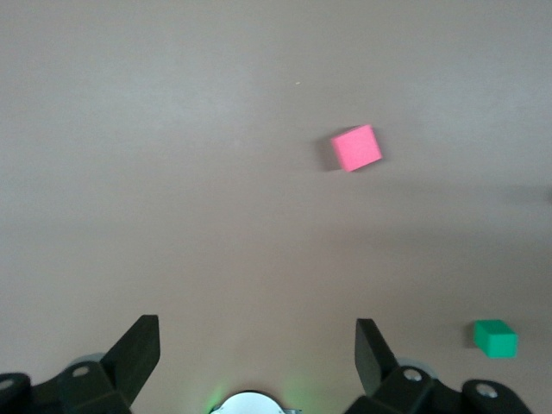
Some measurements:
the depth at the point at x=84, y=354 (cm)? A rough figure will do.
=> About 72 cm.
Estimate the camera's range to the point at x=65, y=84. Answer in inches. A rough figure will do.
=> About 24 in.
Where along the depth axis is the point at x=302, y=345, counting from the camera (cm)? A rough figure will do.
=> About 69 cm.
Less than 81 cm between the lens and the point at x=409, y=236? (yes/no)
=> Yes.
